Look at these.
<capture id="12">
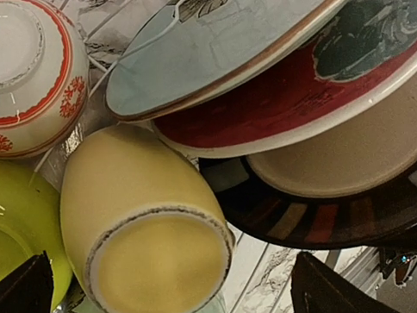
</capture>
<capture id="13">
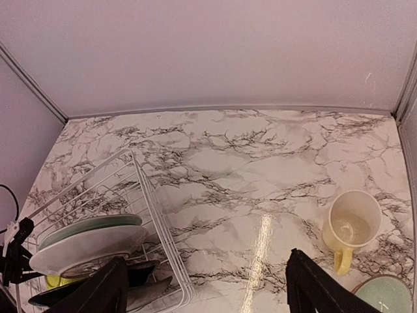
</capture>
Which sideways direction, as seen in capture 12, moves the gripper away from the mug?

Right

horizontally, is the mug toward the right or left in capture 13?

Right

